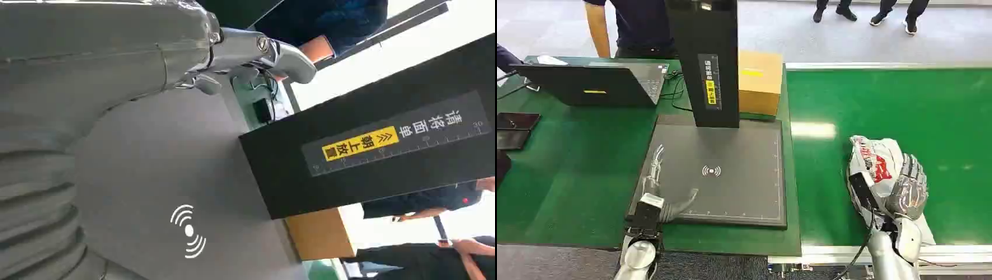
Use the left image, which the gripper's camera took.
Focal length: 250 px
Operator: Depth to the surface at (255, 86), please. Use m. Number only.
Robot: 0.638
